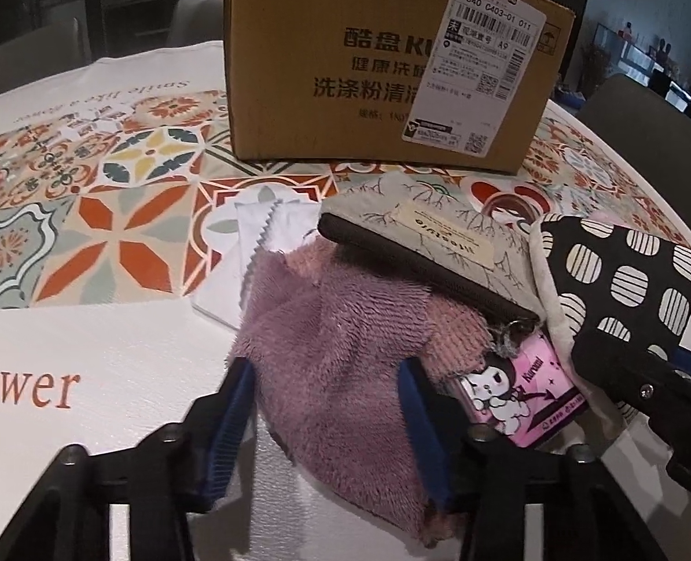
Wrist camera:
Input: How far off is the spot at pixel (596, 479) from whoever took this picture? (Unit: cm)
Output: 5.6 cm
Input: Less than 41 cm from the camera: is that where the spot at pixel (230, 174) is?
Output: yes
Input: what is distance between the spot at pixel (592, 110) and the spot at pixel (596, 479)
(Unit: cm)
Output: 67.9 cm
Input: If you measured straight from the spot at pixel (78, 397) to the spot at pixel (441, 214) with a ruler, what would you get? (Unit: cm)
Output: 17.6 cm
Input: Give me the range from the camera to the spot at pixel (297, 294). (Unit: cm)
Output: 12.6 cm
Input: i need the depth for the spot at pixel (441, 214)
(Unit: cm)
Output: 15.5 cm
Input: What's the camera depth reading for the spot at pixel (78, 397)? (Unit: cm)
Output: 11.0 cm
Input: how far away is the spot at pixel (42, 152) from the camera in this shot
(Unit: cm)
Output: 22.8 cm
